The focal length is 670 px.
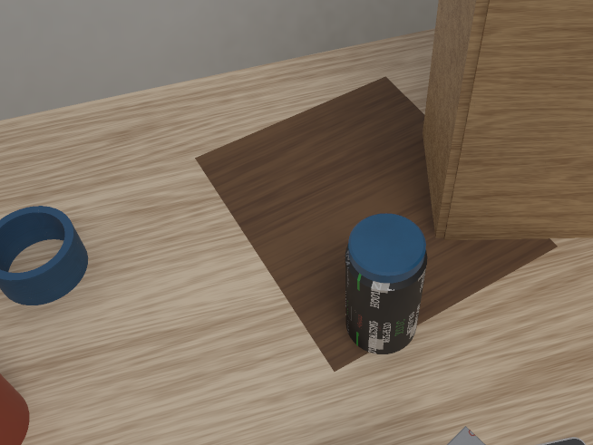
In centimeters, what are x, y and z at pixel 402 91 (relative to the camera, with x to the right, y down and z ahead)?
(13.7, -16.9, 85.9)

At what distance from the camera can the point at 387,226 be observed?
1.815ft

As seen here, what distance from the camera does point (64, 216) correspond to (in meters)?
0.703

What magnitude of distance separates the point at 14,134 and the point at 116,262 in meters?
0.260

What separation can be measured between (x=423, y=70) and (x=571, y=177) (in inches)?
12.43

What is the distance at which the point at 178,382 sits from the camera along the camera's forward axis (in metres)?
0.631

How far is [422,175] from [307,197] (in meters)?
0.135

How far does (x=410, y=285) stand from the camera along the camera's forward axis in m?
0.540

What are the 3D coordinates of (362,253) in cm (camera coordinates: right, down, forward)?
(5.3, 2.5, 53.8)

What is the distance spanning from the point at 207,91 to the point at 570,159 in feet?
1.557

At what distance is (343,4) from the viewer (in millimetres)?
1163

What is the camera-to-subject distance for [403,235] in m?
0.546

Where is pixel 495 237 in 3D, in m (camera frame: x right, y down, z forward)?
(0.212, 0.015, 0.704)

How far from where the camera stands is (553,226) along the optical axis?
0.686 m

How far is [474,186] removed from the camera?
640 millimetres

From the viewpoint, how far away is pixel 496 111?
0.563 meters
